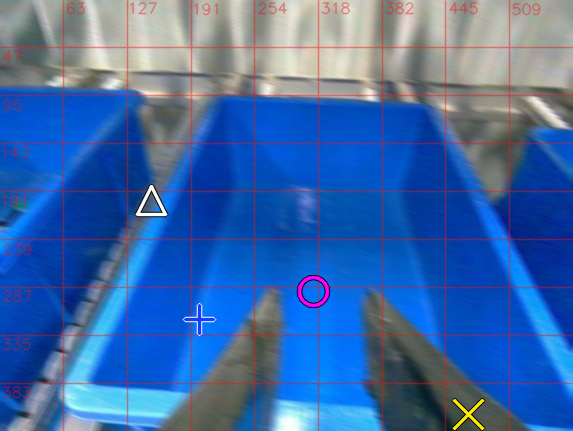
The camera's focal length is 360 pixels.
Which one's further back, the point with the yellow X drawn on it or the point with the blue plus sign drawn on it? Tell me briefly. The point with the blue plus sign drawn on it, it's more distant.
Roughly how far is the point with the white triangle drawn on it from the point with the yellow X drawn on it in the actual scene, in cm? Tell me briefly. I get 56.6 cm.
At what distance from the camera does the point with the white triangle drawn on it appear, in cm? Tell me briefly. Roughly 56.6 cm from the viewpoint.
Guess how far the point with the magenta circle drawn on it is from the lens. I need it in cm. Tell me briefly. Somewhere near 50.7 cm.
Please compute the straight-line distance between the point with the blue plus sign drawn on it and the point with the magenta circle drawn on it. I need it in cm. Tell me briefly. approx 16.1 cm
